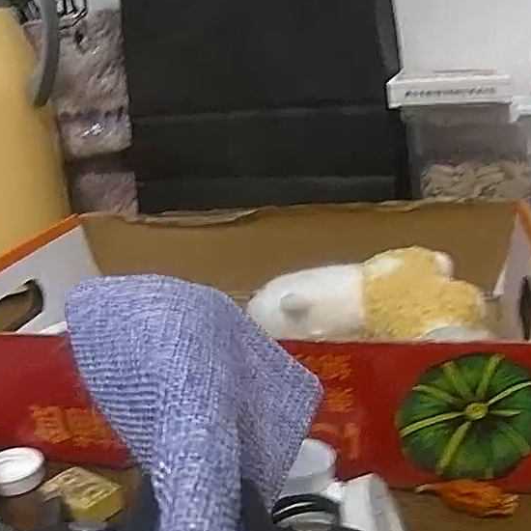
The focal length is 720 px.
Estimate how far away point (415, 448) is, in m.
0.275
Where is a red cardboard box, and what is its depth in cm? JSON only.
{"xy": [415, 415], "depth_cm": 26.9}
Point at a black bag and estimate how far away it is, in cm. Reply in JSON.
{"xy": [260, 23], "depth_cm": 59.2}
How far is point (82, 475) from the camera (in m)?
0.309
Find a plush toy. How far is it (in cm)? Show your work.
Position in the image: (405, 293)
Endpoints: (256, 293), (482, 293)
Size in the image = 482 - 256 = 226 px
Actual size ≈ 12.2 cm
Distance from the camera = focal length × actual size / size in the image = 720 × 12.2 / 226 = 38.9 cm
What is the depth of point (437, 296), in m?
0.345
